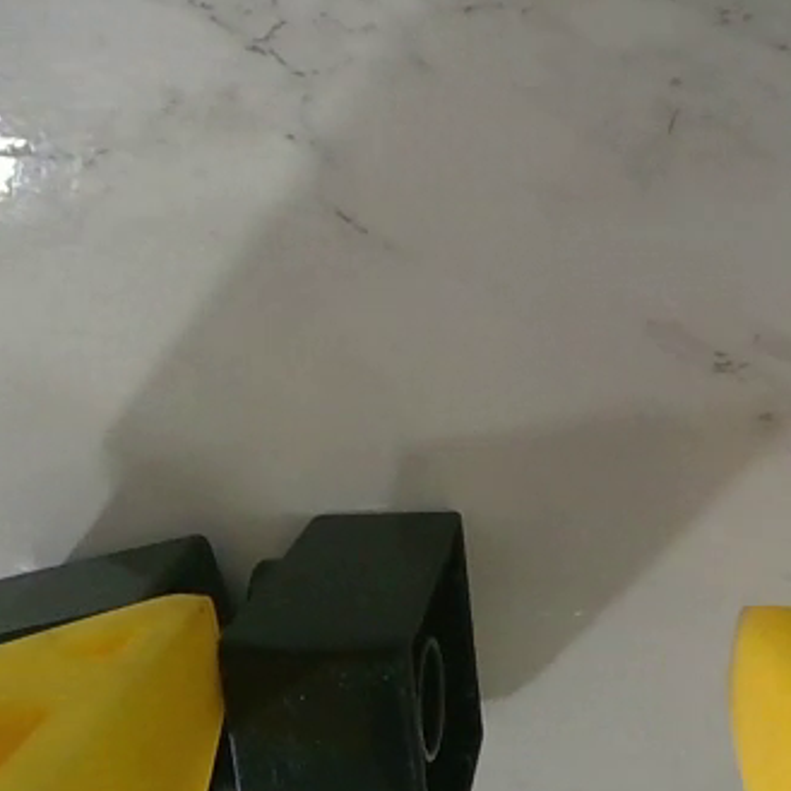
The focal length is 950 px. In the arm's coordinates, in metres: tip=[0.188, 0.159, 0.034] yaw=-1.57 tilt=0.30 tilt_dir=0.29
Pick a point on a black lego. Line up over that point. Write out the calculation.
Black lego: pixel (352, 662)
Spot straight below the gripper: (495, 562)
Offset right in the image ≈ -0.011 m
Offset up in the image ≈ 0.002 m
Image right, in the arm's axes = (cos(yaw), sin(yaw)) = (cos(-1.57), sin(-1.57)) = (0.001, -1.000)
Image up, in the arm's axes = (-sin(yaw), cos(yaw)) = (1.000, 0.001)
Move = offset right × image right + offset up × image up = -0.011 × (0.001, -1.000) + 0.002 × (1.000, 0.001) = (0.002, 0.011) m
New position = tip + move = (0.188, 0.159) + (0.002, 0.011) = (0.190, 0.170) m
Distance to move = √(0.002² + 0.011²) = 0.011 m
Lined up before moving (within 0.02 m)? 0.011 < 0.02, so yes
